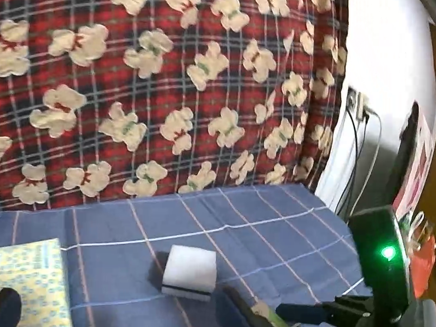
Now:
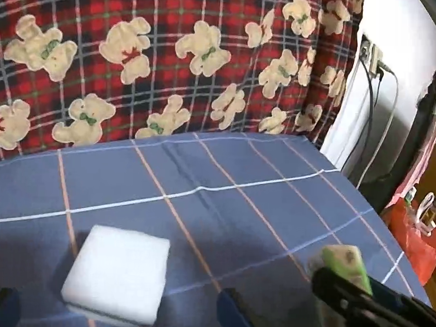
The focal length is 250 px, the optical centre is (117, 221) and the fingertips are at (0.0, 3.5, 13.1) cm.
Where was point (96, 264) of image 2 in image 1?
[180, 264]
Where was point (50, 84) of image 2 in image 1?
[126, 152]
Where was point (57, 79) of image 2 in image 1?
[132, 149]
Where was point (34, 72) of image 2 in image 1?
[117, 143]
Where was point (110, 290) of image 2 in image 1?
[190, 276]
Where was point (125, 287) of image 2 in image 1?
[197, 275]
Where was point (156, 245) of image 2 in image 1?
[209, 254]
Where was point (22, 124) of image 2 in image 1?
[103, 179]
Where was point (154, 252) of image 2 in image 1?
[209, 258]
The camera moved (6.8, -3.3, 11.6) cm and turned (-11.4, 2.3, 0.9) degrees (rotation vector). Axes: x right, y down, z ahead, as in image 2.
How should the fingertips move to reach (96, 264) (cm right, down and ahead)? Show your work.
In image 1: (180, 264)
Lens distortion: small
With the camera's turn undone = (180, 264) rotated by (11.4, -2.3, -0.9) degrees = (169, 213)
Disparity in x = 169 - 96 = 73 px
Pixels from centre = 169 - 117 = 52 px
Depth = (focal length · move right - pixels from centre · move ahead) / disparity = (250 · 6.8 - 52 · 11.6) / 73 = (1700 - 603.2) / 73 = 1096.8 / 73 = 15.0 cm
Right of the camera = (x - centre x) · depth / focal length = (96 - 117) · 15.0 / 250 = -1.3 cm
Down from the camera = (y - centre y) · depth / focal length = (264 - 221) · 15.0 / 250 = 2.6 cm
Offset = (right, down, depth) - fingertips = (-1.3, 2.6, 15.0) - (0.0, 3.5, 13.1) = (-1.3, -0.9, 1.9) cm
Between the fingers? no
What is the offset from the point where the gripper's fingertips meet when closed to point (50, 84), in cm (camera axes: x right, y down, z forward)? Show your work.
In image 1: (126, 152)
Lens distortion: too large to triangulate
Estimated depth ≈ 22.8 cm
Right of the camera ≈ -7.1 cm
Down from the camera ≈ -14.4 cm
Offset = (right, down, depth) - fingertips = (-7.1, -14.4, 22.8) - (0.0, 3.5, 13.1) = (-7.1, -17.9, 9.7) cm
Between the fingers? no
